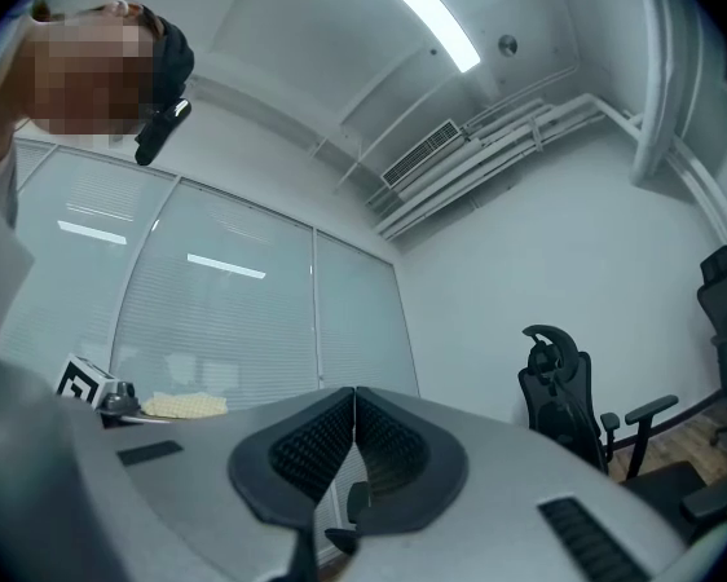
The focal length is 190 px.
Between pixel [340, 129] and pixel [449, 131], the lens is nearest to pixel [449, 131].
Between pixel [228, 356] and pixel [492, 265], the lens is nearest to pixel [228, 356].
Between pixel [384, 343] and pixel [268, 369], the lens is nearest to pixel [268, 369].
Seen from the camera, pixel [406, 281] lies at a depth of 2.4 m.
